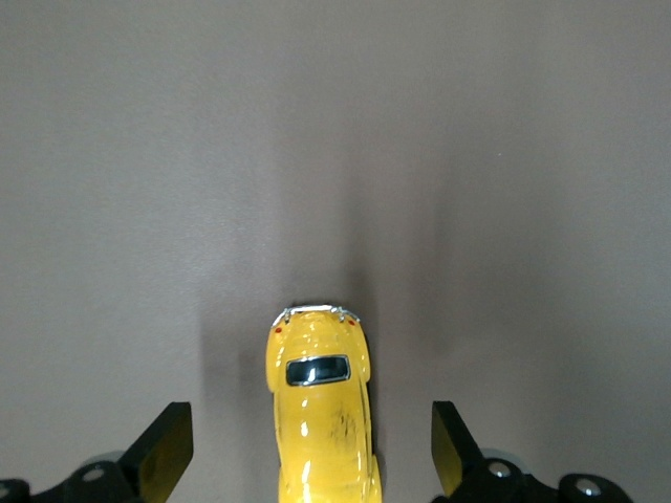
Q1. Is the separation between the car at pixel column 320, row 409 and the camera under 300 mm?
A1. yes

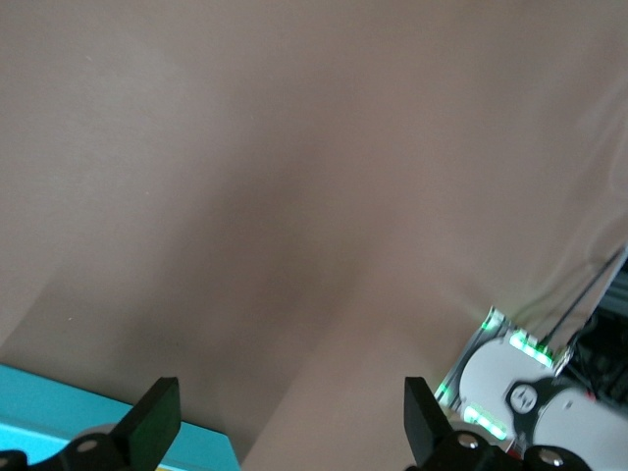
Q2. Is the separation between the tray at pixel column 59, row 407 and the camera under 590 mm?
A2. yes

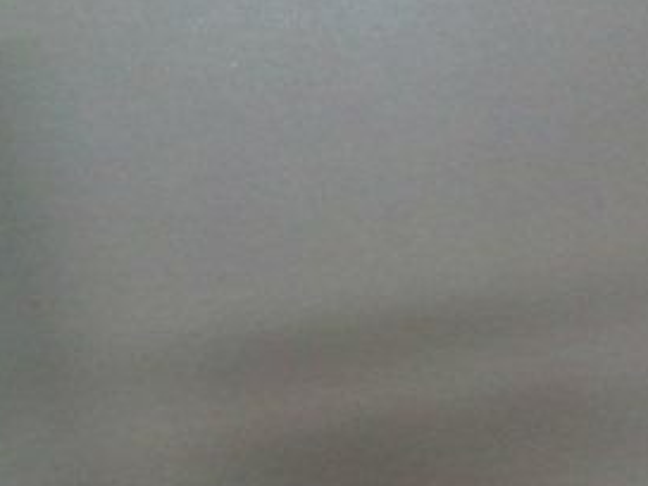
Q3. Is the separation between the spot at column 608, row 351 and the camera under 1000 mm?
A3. yes

